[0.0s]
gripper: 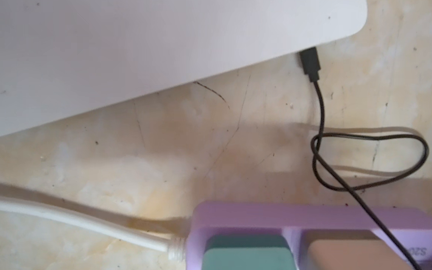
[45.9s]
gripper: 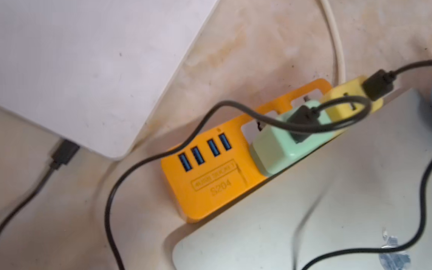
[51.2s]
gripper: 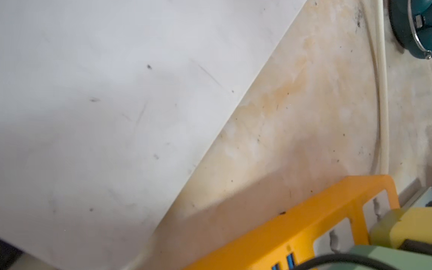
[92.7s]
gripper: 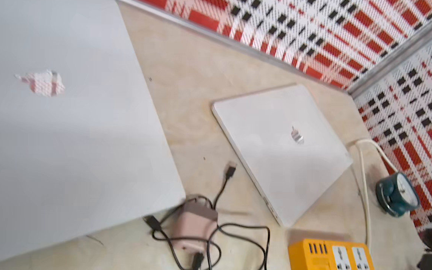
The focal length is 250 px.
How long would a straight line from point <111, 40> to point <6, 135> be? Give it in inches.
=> 6.7 in.
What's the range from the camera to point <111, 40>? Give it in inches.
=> 14.2 in.
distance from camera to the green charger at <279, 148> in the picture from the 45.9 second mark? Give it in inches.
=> 5.6 in.
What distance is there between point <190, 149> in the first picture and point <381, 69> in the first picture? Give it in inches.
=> 4.9 in.
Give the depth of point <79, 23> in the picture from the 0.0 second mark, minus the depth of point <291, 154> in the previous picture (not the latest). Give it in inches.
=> -0.9 in.
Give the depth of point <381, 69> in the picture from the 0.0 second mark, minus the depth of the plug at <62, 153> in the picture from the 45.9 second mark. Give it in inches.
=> -1.4 in.
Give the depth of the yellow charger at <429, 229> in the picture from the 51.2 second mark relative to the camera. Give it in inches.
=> 4.7 in.
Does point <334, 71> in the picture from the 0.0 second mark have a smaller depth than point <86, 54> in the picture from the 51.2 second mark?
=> No.
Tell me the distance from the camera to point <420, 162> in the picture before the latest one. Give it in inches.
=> 10.4 in.
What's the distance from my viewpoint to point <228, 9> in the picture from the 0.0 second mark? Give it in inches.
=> 5.2 in.
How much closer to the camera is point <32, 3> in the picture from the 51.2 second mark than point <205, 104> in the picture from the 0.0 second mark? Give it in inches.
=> 2.4 in.
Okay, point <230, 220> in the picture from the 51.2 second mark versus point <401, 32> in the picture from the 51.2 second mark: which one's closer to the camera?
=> Point <230, 220> in the picture from the 51.2 second mark.
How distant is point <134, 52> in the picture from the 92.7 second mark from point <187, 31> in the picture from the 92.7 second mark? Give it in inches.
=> 5.2 in.
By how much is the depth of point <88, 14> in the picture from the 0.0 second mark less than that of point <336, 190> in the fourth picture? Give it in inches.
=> 13.5 in.
